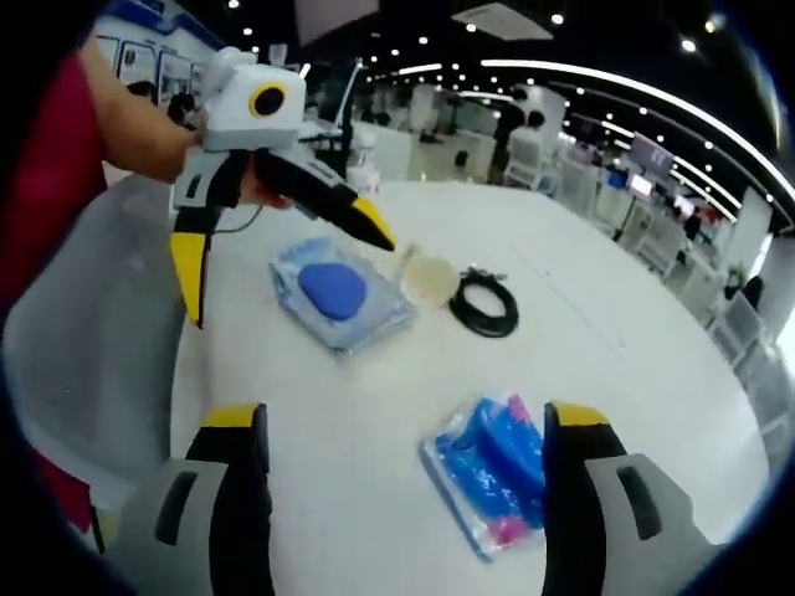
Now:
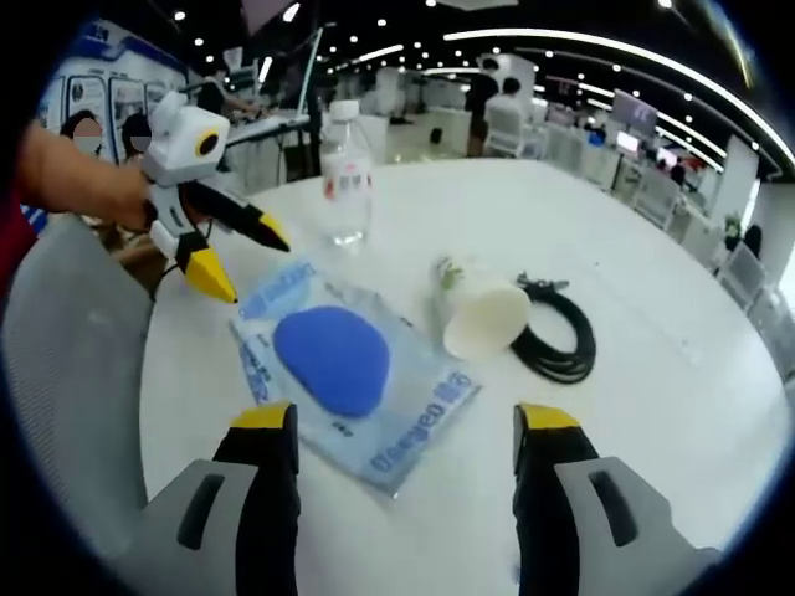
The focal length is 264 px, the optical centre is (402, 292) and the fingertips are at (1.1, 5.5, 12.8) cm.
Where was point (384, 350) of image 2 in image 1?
[364, 289]
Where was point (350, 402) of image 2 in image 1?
[338, 312]
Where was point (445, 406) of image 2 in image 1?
[391, 319]
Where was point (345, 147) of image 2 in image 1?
[364, 162]
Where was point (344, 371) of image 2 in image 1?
[338, 296]
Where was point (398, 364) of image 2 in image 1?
[371, 298]
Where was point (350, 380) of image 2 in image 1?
[340, 301]
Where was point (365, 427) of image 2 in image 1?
[343, 326]
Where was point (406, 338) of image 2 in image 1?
[379, 285]
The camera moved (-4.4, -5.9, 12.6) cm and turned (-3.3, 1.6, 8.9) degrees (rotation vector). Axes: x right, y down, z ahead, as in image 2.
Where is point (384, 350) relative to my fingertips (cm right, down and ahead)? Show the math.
Same point in image 1: (364, 289)
Lens distortion: small
Without the rotation = (364, 289) rotated by (3.3, -1.6, -8.9) degrees = (355, 280)
Parallax in y = 280 - 350 = -70 px
Pixels from centre = 280 - 292 = -12 px
Depth = (focal length · move down - pixels from centre · move ahead) / parallax = (264 · (-5.9) - (-12) · 12.6) / (-70) = (-1557.6 - (-151.2)) / (-70) = -1406.4 / (-70) = 20.1 cm
Right of the camera = (x - centre x) · depth / focal length = (384 - 402) · 20.1 / 264 = -1.4 cm
Down from the camera = (y - centre y) · depth / focal length = (350 - 292) · 20.1 / 264 = 4.4 cm
From the fingertips = (right, down, depth) - fingertips = (-1.4, 4.4, 20.1) - (1.1, 5.5, 12.8) = (-2.5, -1.1, 7.3) cm
Would closing now pinch that exact spot? no
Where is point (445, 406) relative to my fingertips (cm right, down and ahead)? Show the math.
Same point in image 1: (391, 319)
Lens distortion: too large to triangulate
Depth by eye ≈ 16.0 cm
Right of the camera ≈ 2.8 cm
Down from the camera ≈ 7.5 cm
From the fingertips = (right, down, depth) - fingertips = (2.8, 7.5, 16.0) - (1.1, 5.5, 12.8) = (1.7, 2.0, 3.2) cm
Would closing now pinch that exact spot? no
